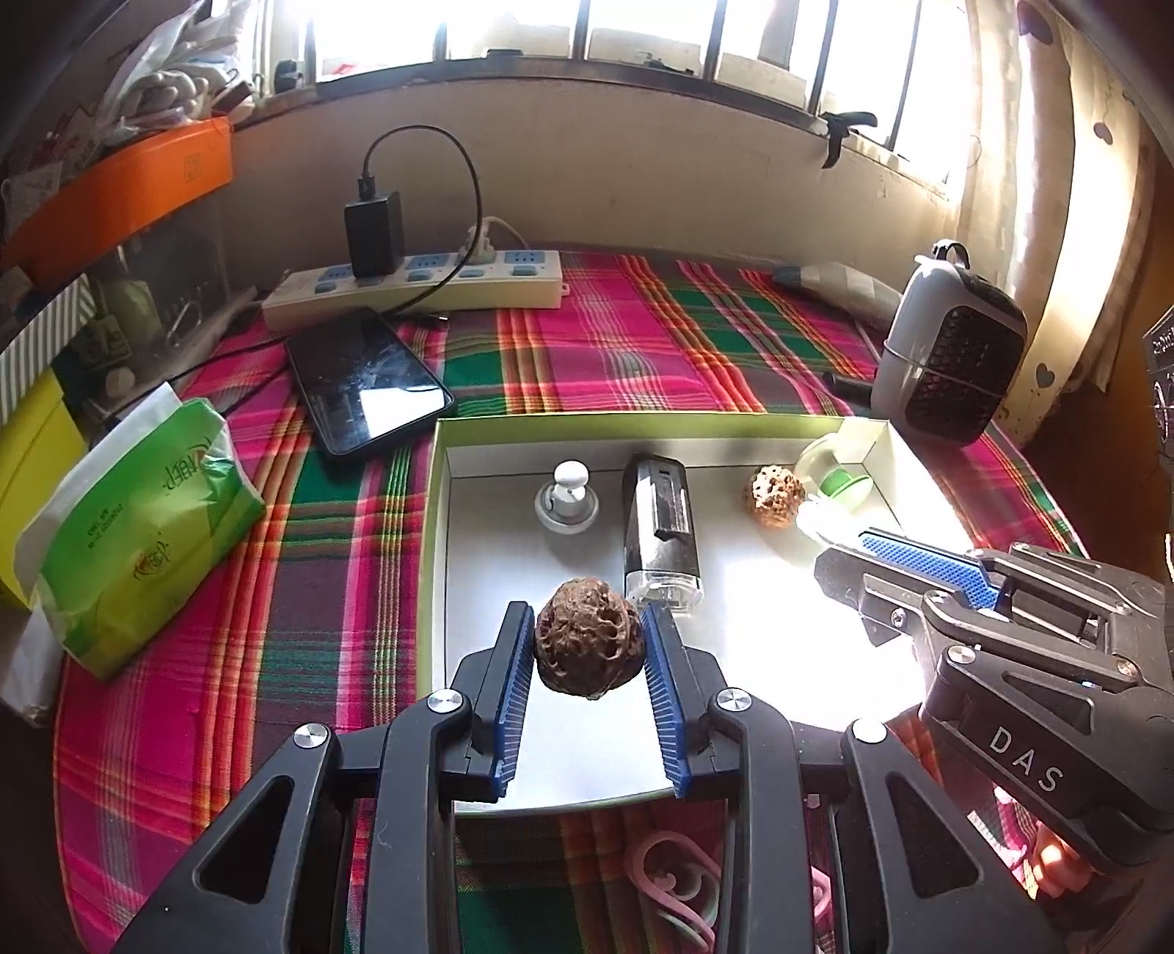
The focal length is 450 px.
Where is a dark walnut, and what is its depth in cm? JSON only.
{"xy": [589, 644], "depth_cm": 9.8}
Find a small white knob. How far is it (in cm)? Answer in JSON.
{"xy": [567, 496], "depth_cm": 17.3}
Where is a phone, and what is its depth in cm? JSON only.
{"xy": [367, 382], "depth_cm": 23.1}
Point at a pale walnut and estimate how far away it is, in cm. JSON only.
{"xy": [776, 496], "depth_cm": 18.5}
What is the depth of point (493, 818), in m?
0.111
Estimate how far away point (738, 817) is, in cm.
5.1
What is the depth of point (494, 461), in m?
0.194
